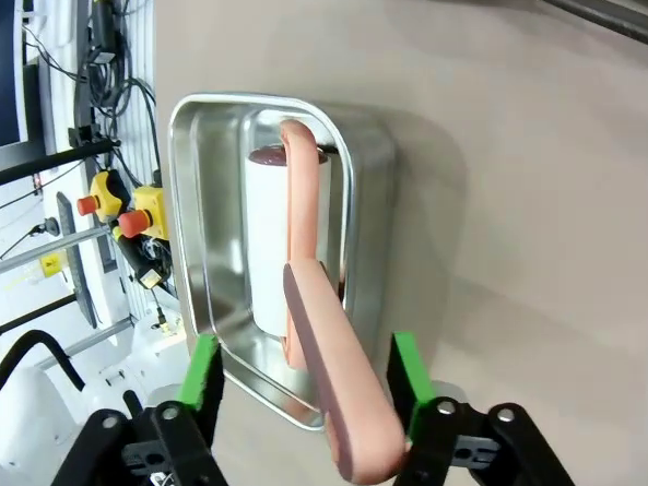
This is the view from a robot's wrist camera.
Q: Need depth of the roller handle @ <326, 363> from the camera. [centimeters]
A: The roller handle @ <326, 363> lies at roughly 12.0 centimeters from the camera.
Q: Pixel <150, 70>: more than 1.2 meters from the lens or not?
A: No
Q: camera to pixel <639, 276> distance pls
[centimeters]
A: The camera sees pixel <639, 276> at a depth of 13.1 centimeters.
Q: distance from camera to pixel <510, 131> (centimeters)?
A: The estimated depth of pixel <510, 131> from the camera is 15.2 centimeters.
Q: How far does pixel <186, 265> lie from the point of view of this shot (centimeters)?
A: The camera sees pixel <186, 265> at a depth of 24.6 centimeters.
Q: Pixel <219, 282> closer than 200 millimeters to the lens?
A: No
